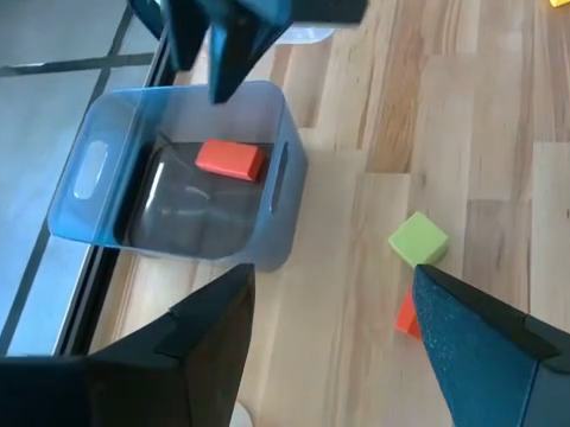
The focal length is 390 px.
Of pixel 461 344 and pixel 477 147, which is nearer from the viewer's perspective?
pixel 461 344

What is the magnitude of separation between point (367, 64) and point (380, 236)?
169 mm

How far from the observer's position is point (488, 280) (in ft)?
0.86

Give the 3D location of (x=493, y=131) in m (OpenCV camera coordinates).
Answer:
(0.165, -0.065, 0.295)

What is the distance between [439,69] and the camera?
33.0cm

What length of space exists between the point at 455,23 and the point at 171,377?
38.5 centimetres

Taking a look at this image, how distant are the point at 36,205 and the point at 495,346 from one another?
7.550 ft

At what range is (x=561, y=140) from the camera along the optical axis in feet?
0.90

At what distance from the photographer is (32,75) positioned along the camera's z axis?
2.38 metres

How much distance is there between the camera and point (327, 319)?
296mm

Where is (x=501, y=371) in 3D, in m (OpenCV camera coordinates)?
(0.039, 0.029, 0.067)

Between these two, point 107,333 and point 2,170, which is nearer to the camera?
point 107,333

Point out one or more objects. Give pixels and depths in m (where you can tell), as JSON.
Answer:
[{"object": "red block", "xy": [407, 314]}, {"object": "green cube", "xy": [418, 239], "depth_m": 0.263}]

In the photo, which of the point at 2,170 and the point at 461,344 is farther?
the point at 2,170

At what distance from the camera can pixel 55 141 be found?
208.8cm

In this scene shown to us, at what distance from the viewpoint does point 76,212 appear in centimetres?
35.1

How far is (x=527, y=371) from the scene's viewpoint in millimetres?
60

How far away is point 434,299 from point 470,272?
0.20 meters
